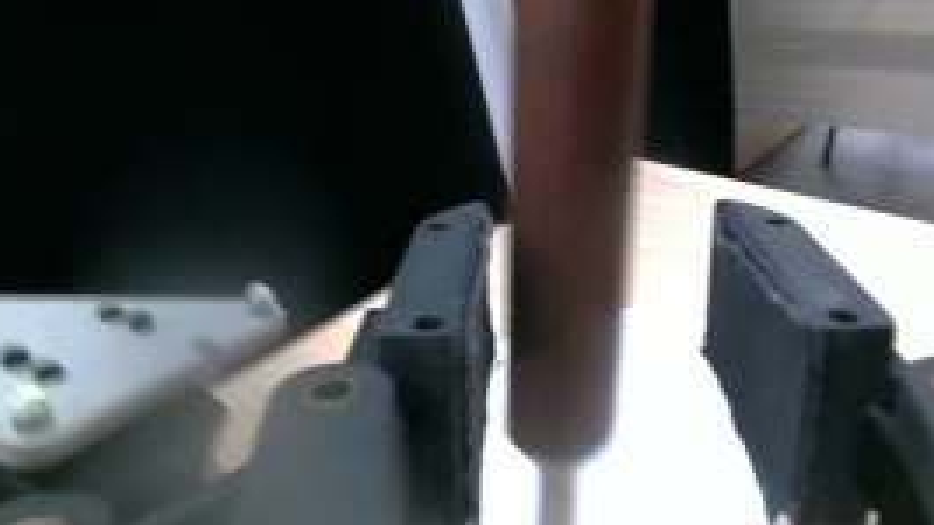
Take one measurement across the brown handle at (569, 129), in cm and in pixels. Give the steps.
True size ≈ 1.5 cm
Endpoints: (516, 127), (638, 132)
Apparent size = √((638 - 516)² + (132 - 127)²) = 122 px
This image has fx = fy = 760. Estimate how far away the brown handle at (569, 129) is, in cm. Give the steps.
Distance from the camera = focal length × true size / apparent size = 760 × 1.5 / 122 = 9.3 cm
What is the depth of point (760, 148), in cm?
207.8
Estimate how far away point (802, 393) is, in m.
0.078
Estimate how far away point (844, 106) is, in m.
1.571
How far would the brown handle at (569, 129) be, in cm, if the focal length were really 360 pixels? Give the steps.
Distance from the camera = focal length × true size / apparent size = 360 × 1.5 / 122 = 4.4 cm
